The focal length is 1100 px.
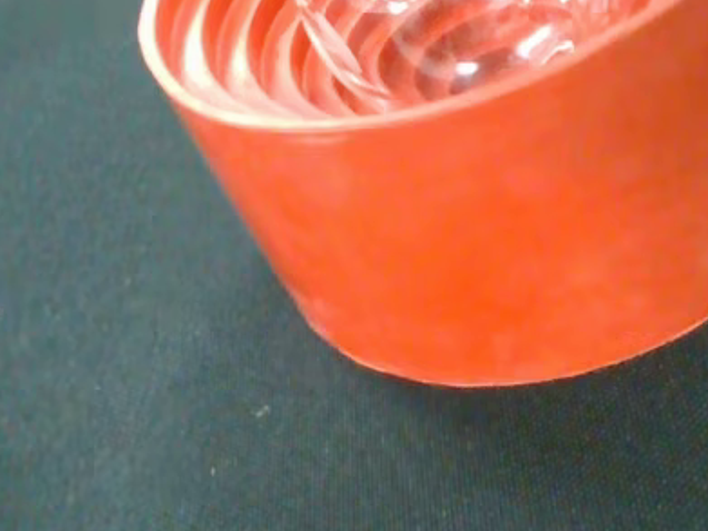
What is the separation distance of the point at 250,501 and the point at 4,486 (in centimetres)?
4.6

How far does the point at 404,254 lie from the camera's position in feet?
0.455

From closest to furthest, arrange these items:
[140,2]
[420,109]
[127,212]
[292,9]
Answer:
[420,109] → [292,9] → [127,212] → [140,2]

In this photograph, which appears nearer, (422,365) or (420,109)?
(420,109)

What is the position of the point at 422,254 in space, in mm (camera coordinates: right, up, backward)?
(9, 1, -138)

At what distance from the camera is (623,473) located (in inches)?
5.44

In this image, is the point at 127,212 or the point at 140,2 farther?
the point at 140,2

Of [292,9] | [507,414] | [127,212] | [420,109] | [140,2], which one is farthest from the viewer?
[140,2]

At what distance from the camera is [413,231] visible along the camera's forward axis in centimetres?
13.5

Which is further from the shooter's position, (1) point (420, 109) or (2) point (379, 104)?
(2) point (379, 104)

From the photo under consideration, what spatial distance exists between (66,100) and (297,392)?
123mm

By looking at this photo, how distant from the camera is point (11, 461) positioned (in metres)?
0.183

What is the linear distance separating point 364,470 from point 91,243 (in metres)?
0.088

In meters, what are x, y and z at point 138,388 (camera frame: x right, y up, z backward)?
(-0.035, -0.020, -0.183)

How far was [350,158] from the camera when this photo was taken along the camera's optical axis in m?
0.128

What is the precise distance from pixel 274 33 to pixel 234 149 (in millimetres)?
41

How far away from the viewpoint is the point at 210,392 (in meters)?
0.176

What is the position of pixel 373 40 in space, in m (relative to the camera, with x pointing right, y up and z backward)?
(0.003, 0.032, -0.157)

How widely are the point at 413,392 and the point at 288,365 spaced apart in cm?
2.4

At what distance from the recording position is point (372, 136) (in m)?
0.124

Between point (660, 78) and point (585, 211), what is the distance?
18 millimetres

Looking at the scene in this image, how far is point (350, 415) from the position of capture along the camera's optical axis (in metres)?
0.162

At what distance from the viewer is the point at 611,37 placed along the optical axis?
118mm
